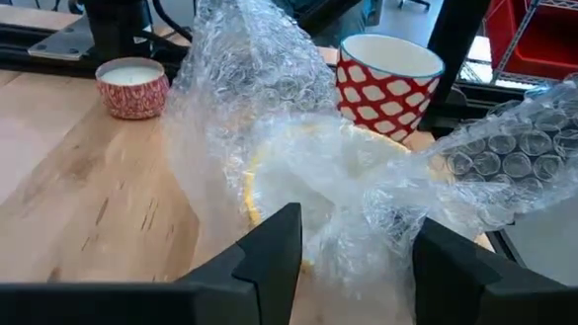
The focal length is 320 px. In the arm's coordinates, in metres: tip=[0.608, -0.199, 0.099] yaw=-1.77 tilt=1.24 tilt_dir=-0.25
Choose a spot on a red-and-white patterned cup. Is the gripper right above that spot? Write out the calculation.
Red-and-white patterned cup: pixel (388, 83)
Where the gripper would land: below the picture
Offset right in the picture ≈ 0.041 m
Offset up in the picture ≈ 0.144 m
Picture right, in the arm's axes = (cos(yaw), sin(yaw)) = (cos(-1.77), sin(-1.77)) = (-0.198, -0.980)
Picture up, in the arm's axes = (-sin(yaw), cos(yaw)) = (0.980, -0.198)
Move = offset right × picture right + offset up × picture up = 0.041 × (-0.198, -0.980) + 0.144 × (0.980, -0.198) = (0.133, -0.069) m
Target = tip + move = (0.608, -0.199) + (0.133, -0.069) = (0.741, -0.268) m
Distance to move = √(0.133² + (-0.069)²) = 0.150 m
Lined up (within 0.02 m)? 0.150 ≥ 0.02, so no
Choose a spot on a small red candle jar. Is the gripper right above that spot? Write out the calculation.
Small red candle jar: pixel (132, 86)
Where the gripper would land: below the picture
Offset right in the picture ≈ -0.165 m
Offset up in the picture ≈ 0.185 m
Picture right, in the arm's axes = (cos(yaw), sin(yaw)) = (cos(-1.77), sin(-1.77)) = (-0.198, -0.980)
Picture up, in the arm's axes = (-sin(yaw), cos(yaw)) = (0.980, -0.198)
Move = offset right × picture right + offset up × picture up = -0.165 × (-0.198, -0.980) + 0.185 × (0.980, -0.198) = (0.214, 0.125) m
Target = tip + move = (0.608, -0.199) + (0.214, 0.125) = (0.822, -0.074) m
Distance to move = √(0.214² + 0.125²) = 0.248 m
Lined up (within 0.02 m)? 0.248 ≥ 0.02, so no
